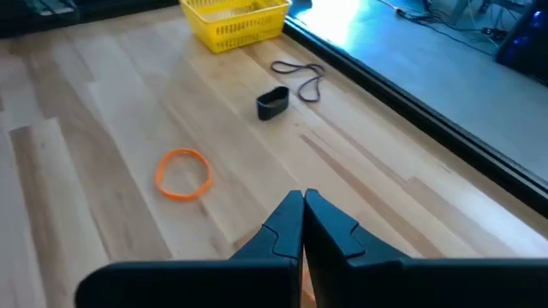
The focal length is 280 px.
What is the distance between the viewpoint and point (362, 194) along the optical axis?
28.6 centimetres

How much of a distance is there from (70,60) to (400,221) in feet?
1.575

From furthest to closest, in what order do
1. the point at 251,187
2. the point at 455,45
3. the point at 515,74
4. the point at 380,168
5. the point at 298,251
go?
the point at 455,45 → the point at 515,74 → the point at 380,168 → the point at 251,187 → the point at 298,251

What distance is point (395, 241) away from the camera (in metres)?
0.254

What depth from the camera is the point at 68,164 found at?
0.919 feet

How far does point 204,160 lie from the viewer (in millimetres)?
294

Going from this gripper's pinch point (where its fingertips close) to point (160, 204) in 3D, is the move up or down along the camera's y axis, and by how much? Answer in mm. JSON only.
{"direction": "down", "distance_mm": 29}

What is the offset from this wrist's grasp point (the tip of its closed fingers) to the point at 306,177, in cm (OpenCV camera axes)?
(1.8, 0.6, 18.5)

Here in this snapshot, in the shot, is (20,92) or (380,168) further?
(20,92)

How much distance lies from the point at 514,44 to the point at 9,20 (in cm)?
288.1

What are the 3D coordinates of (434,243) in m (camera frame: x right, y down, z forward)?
(0.144, 0.083, 0.256)

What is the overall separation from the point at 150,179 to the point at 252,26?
285mm

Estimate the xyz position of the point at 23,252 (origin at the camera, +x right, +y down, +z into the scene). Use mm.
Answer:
(-207, 80, 223)

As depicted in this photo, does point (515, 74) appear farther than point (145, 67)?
Yes

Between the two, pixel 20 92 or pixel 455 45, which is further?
pixel 455 45

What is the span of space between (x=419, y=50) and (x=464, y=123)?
2.826 ft

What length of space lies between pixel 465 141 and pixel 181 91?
0.358 m

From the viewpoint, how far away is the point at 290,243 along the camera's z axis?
64mm

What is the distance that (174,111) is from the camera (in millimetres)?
342

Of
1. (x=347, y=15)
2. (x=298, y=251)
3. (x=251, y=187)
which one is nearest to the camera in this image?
(x=298, y=251)

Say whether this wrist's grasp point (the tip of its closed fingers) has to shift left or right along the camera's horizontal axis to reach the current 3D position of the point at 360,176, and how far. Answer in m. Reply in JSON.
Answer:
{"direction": "right", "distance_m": 0.077}

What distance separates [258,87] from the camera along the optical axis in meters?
0.386

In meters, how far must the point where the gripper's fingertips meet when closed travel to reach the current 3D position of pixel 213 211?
0.170

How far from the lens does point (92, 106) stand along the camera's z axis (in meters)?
0.337

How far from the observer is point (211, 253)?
0.234 m

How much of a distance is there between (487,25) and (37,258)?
344.8 cm

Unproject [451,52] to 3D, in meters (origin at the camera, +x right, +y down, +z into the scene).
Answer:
(1.428, -0.842, 2.282)
